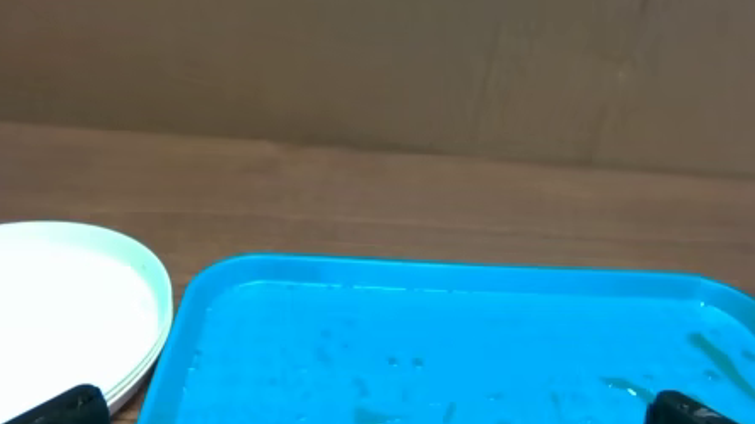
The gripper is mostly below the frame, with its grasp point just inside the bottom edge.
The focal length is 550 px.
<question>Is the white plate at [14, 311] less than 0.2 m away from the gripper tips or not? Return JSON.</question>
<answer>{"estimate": false}</answer>
